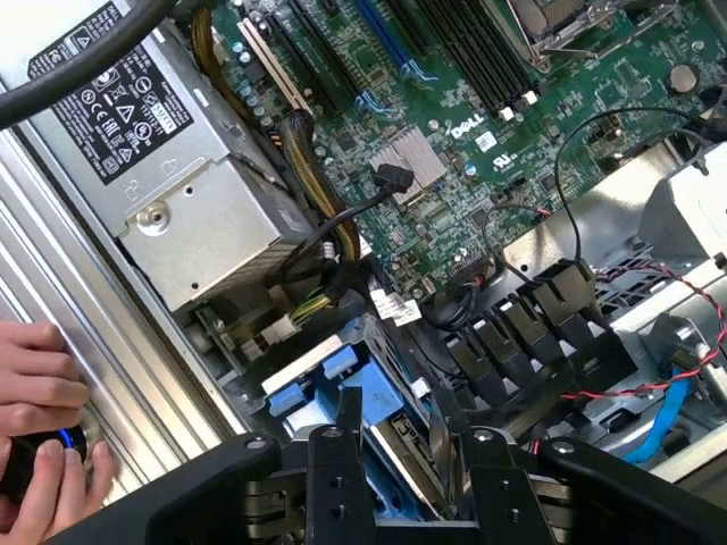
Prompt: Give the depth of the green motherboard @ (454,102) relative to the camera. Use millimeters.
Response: 341 mm

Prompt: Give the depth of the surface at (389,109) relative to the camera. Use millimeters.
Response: 326 mm

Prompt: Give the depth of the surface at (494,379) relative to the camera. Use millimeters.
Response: 273 mm

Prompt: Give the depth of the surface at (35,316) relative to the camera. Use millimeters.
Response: 379 mm

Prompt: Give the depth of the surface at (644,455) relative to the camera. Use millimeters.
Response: 205 mm

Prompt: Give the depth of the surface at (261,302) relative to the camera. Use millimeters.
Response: 300 mm

